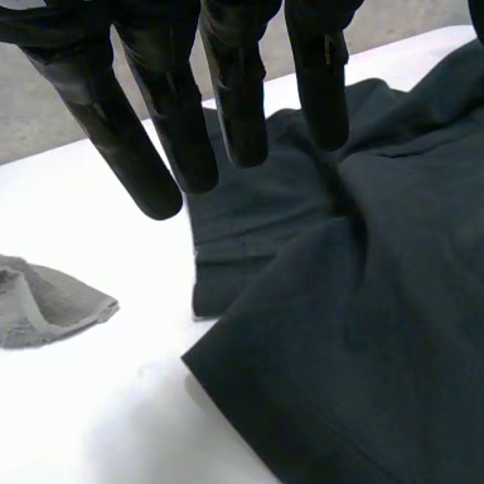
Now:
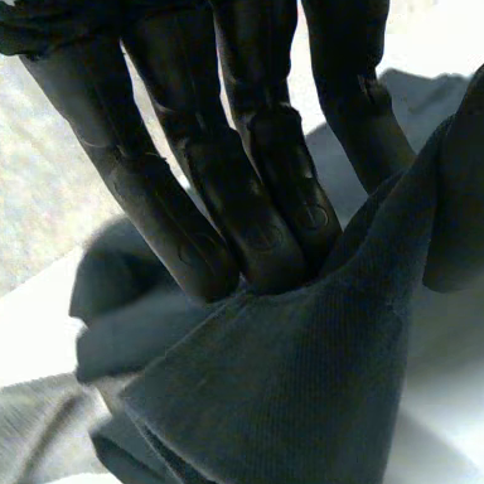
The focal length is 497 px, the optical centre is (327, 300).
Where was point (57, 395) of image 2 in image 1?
out of view
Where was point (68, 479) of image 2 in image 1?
out of view
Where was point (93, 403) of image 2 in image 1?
[15, 286]
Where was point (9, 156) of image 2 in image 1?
out of view
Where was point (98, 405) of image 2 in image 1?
[20, 288]
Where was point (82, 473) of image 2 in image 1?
out of view
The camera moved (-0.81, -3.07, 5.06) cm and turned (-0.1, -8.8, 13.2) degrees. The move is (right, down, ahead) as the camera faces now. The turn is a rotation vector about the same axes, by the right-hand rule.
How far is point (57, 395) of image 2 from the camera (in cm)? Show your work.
Same point in image 1: out of view, so can't triangulate
Depth by eye ~ 29.3 cm
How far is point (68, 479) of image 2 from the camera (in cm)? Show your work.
Same point in image 1: out of view, so can't triangulate
Depth by eye ~ 28.1 cm
